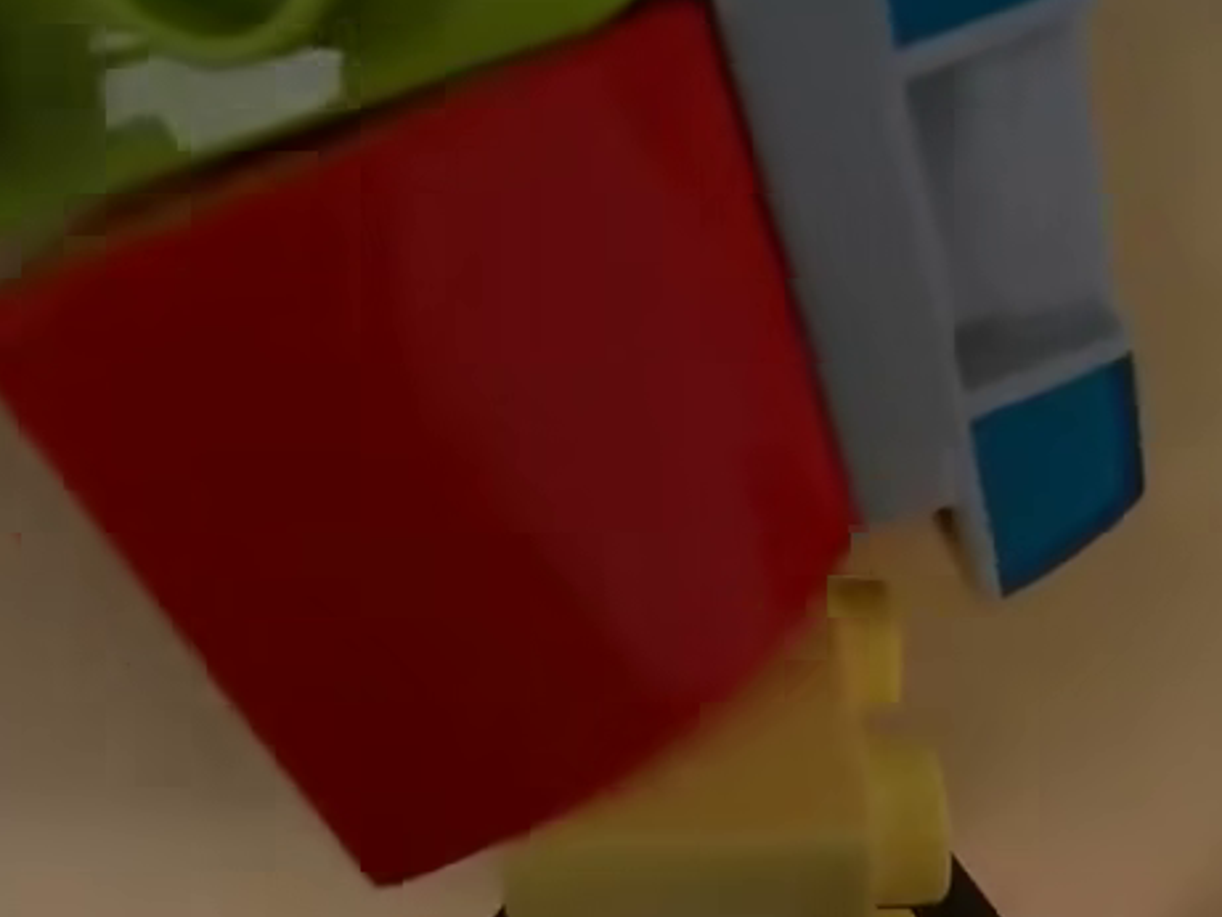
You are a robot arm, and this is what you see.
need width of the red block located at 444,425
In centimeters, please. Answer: About 3.4 centimeters.
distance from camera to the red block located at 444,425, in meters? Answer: About 0.048 meters.
